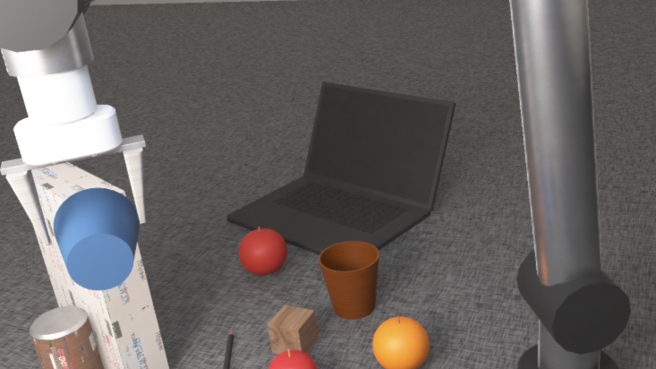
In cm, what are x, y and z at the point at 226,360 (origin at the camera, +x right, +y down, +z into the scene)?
(-14.2, 24.7, 100.7)

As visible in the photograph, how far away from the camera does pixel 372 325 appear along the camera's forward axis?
1056 mm

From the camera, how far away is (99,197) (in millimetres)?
719

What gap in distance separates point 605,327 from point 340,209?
68.1 centimetres

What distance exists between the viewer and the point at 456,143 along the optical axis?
5.497 feet

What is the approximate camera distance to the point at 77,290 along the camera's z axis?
981mm

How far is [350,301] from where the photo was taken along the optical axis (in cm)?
105.6

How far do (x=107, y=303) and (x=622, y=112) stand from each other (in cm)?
134.8

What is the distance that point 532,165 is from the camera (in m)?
0.74

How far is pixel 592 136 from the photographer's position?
2.366 ft

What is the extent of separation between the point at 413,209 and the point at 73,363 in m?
0.67

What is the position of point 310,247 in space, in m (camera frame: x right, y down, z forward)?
(-0.032, 0.112, 1.274)

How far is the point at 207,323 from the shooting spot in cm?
111.1

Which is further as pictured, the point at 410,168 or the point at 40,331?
the point at 410,168

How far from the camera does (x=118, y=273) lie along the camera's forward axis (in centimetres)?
68.4

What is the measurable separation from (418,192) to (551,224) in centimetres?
62.0

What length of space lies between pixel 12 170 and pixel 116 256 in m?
0.12

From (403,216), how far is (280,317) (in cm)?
40.7

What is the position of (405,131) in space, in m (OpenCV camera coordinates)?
(0.153, -0.105, 1.401)
